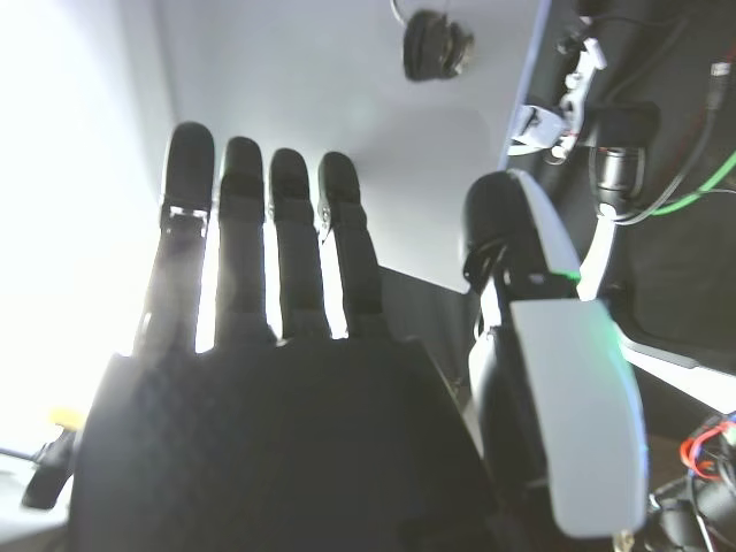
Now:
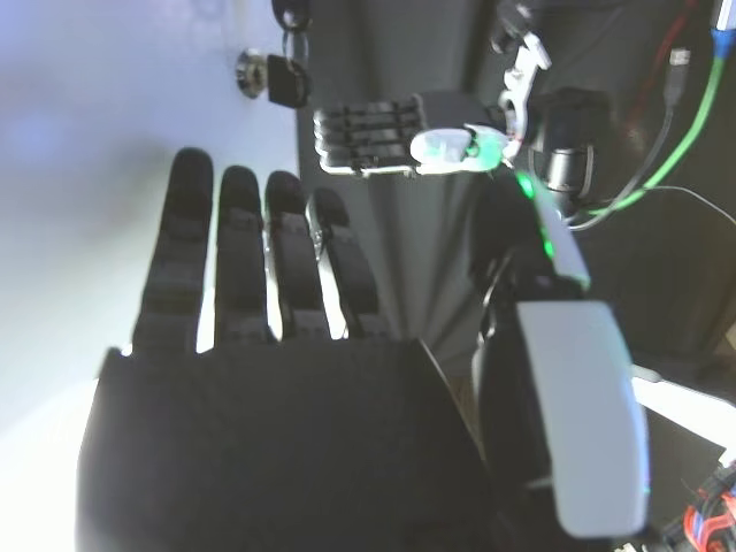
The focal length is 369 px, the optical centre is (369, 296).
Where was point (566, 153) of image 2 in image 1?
[619, 155]
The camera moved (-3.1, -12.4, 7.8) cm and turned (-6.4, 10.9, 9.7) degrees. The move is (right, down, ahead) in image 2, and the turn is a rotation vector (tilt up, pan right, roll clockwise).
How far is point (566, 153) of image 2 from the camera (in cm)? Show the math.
Match in image 1: (619, 155)
Lens distortion: too large to triangulate
Depth by eye ≈ 40.7 cm
